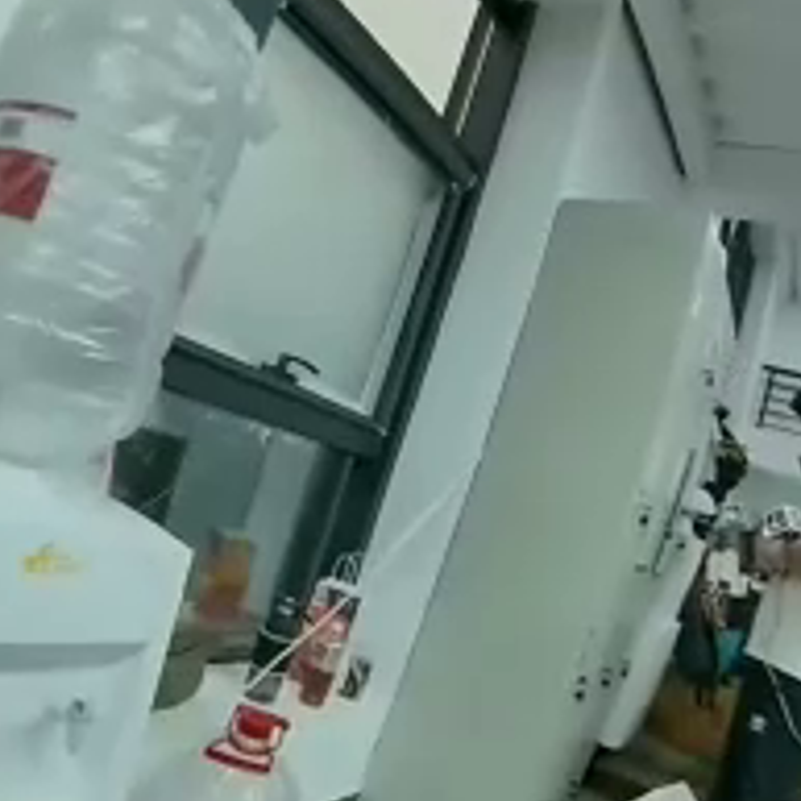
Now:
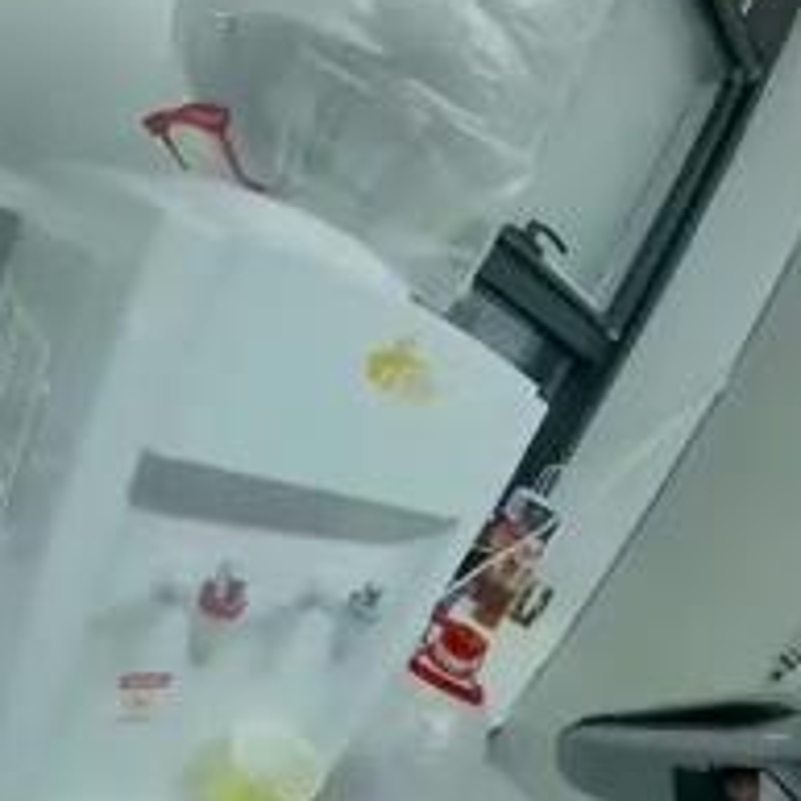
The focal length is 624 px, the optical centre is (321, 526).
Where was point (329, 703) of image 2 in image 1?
[88, 787]
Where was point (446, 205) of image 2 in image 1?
[76, 442]
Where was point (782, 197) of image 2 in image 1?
[507, 284]
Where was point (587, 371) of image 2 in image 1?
[367, 466]
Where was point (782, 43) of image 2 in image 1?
[494, 148]
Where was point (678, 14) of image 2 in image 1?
[394, 148]
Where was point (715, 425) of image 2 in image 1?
[480, 492]
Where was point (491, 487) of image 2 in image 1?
[161, 614]
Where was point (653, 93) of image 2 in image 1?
[384, 219]
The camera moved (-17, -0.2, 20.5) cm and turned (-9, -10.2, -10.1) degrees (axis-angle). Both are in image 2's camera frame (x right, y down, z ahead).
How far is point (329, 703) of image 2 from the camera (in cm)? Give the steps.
In image 1: (88, 787)
Lens distortion: too large to triangulate
Depth ≈ 48.8 cm
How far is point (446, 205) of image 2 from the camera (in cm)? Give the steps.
In image 1: (76, 442)
Lens distortion: too large to triangulate
Depth ≈ 33.7 cm
